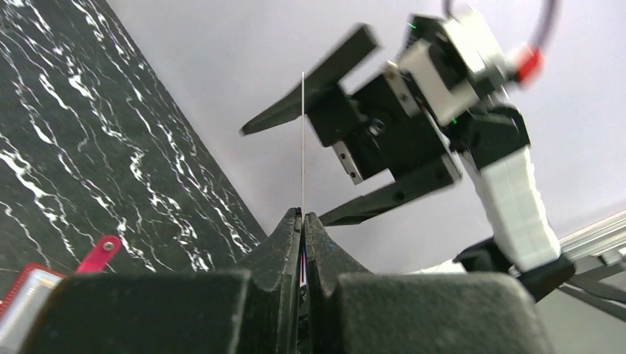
- Is the point at (539, 22) more remote from the camera than the point at (436, 138)?
Options: No | Yes
- Yes
- please estimate depth for the point at (625, 180)
Options: 30 cm | 14 cm | 133 cm | 63 cm
- 63 cm
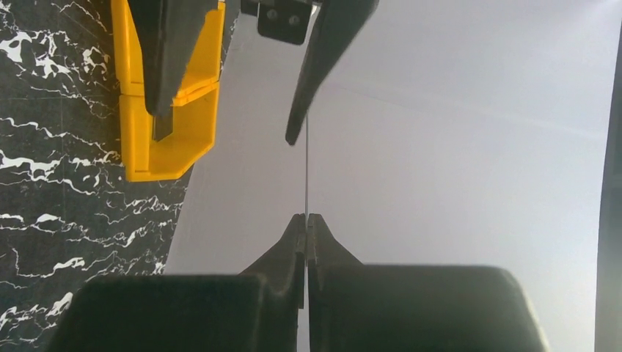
- Is the point at (75, 56) more remote from the camera than the point at (520, 268)?
Options: Yes | No
- No
- please estimate depth for the point at (187, 211)
Options: 71 cm | 49 cm
- 71 cm
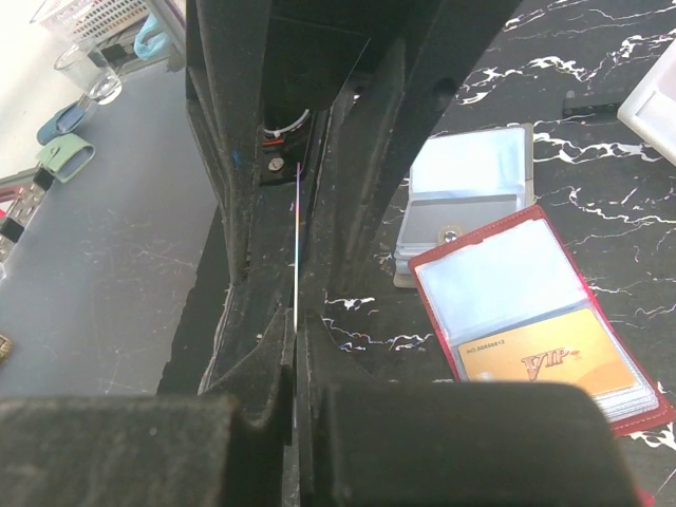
- Is the point at (569, 161) more remote from the camera than the point at (200, 213)?
Options: No | Yes
- No
- please estimate depth for the point at (89, 156)
Options: 169 cm | 73 cm | 256 cm | 111 cm
- 73 cm
